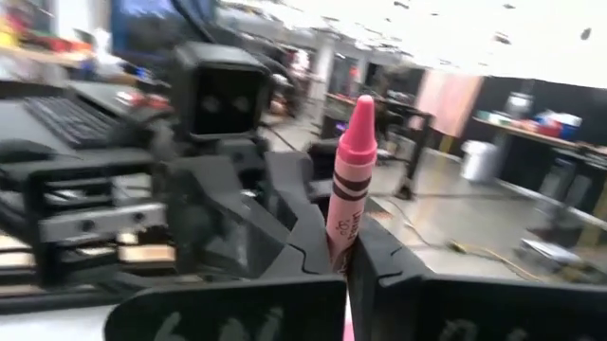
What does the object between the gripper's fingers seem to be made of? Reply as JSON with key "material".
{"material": "wax with a paper wrapper"}
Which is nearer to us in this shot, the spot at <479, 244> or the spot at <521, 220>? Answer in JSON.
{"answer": "spot at <479, 244>"}
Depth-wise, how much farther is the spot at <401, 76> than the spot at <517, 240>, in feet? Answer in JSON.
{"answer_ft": 5.6}
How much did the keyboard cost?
I can't tell the keyboard's price from this photo.
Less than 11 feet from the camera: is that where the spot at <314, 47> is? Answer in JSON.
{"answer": false}
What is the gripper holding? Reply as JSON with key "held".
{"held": "pink crayon"}
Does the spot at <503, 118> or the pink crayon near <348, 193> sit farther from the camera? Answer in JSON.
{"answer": "spot at <503, 118>"}
